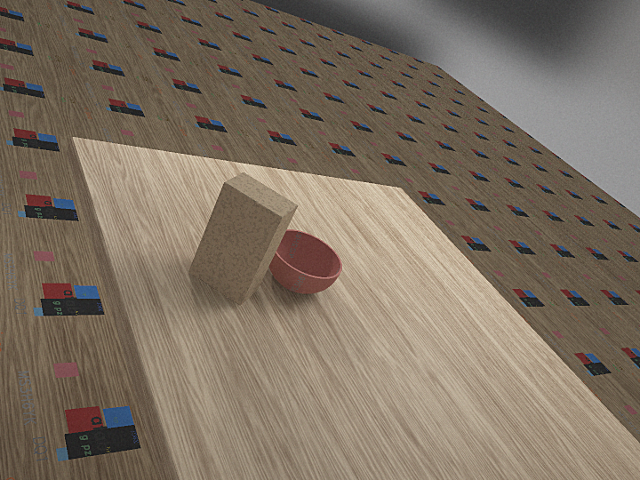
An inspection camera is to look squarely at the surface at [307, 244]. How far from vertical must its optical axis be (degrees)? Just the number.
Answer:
79
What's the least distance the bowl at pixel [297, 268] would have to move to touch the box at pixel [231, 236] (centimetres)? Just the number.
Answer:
1.7
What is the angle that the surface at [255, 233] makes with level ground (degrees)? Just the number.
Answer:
90
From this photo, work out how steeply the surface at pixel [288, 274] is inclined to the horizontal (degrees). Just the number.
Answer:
83
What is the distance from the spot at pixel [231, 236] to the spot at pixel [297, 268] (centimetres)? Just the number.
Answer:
15.0
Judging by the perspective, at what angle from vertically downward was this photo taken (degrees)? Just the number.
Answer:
62
